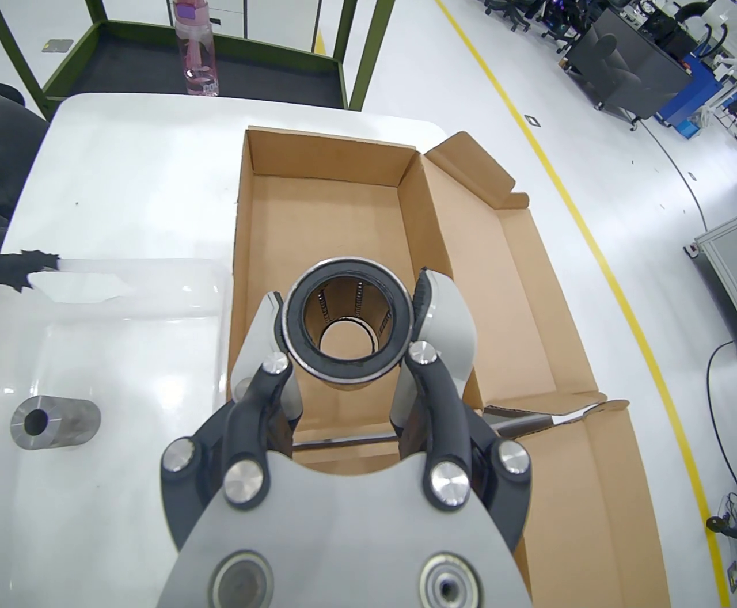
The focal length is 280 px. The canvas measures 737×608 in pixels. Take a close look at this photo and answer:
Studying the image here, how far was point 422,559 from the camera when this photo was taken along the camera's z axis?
4.7 centimetres

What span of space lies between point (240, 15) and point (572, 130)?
8.207 feet

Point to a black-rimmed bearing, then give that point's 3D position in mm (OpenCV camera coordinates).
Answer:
(348, 368), at (-5, 28, 101)

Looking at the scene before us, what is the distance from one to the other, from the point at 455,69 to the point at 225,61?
194.6cm

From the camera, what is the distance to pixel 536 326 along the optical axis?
399 mm

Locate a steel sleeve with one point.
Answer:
[54, 423]

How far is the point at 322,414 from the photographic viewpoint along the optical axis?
0.271m

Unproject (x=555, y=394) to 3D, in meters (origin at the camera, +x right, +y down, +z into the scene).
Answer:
(0.244, 0.127, 0.335)

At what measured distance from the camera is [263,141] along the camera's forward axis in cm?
32.1

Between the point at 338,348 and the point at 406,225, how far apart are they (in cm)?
19.5

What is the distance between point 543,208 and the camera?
5.023 ft

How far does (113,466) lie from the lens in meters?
0.218

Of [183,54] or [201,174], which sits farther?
[183,54]

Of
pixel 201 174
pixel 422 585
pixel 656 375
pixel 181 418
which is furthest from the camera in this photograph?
pixel 656 375

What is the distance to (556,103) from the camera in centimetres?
228.1

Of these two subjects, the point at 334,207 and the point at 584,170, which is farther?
the point at 584,170

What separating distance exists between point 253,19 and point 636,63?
10.669 ft

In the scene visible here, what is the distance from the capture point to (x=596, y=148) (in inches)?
84.63

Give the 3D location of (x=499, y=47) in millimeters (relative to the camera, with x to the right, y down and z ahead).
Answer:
(1315, -2349, 2464)
